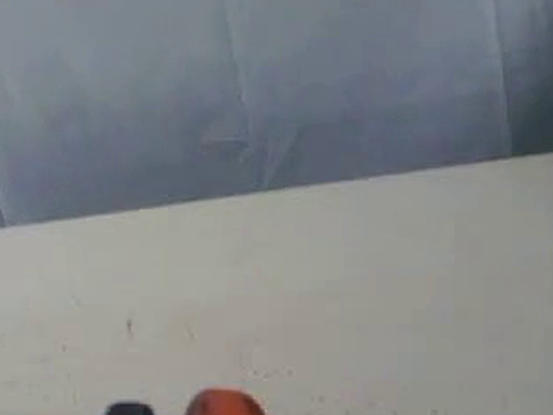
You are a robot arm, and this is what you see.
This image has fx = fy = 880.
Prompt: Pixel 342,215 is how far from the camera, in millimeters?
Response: It's roughly 660 millimeters from the lens.

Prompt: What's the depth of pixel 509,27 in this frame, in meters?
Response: 0.781 meters, roughly.

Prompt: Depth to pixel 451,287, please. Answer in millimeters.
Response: I'd estimate 552 millimeters.

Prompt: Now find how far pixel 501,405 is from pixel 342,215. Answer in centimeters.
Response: I get 24.2 centimeters.

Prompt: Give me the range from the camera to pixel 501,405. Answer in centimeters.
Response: Maybe 44.4 centimeters.

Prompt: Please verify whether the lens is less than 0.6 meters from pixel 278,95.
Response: nope

